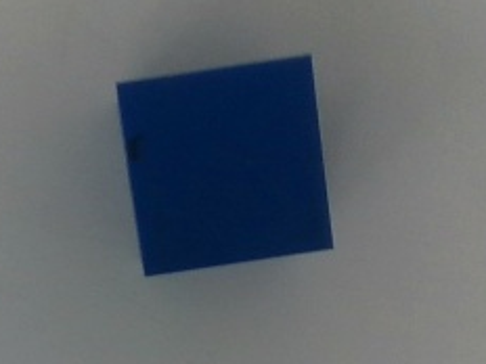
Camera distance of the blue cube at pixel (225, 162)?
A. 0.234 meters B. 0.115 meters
A
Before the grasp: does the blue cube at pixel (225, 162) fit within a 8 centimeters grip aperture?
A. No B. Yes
B
